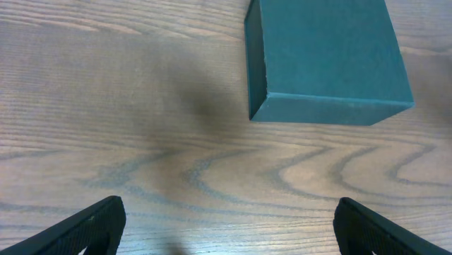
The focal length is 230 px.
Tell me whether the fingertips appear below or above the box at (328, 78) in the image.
below
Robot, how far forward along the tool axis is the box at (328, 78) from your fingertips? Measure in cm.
20.8 cm
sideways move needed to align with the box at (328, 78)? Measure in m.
right: 0.125 m
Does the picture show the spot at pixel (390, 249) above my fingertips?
no
